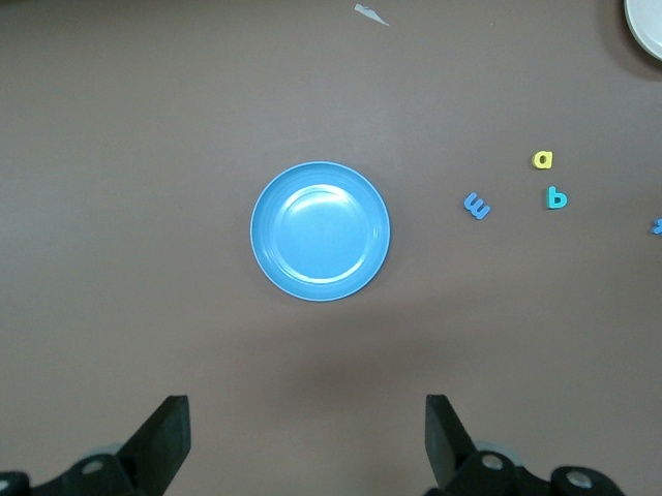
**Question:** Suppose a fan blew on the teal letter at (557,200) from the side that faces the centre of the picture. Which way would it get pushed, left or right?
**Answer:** right

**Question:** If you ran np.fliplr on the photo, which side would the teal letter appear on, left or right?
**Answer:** left

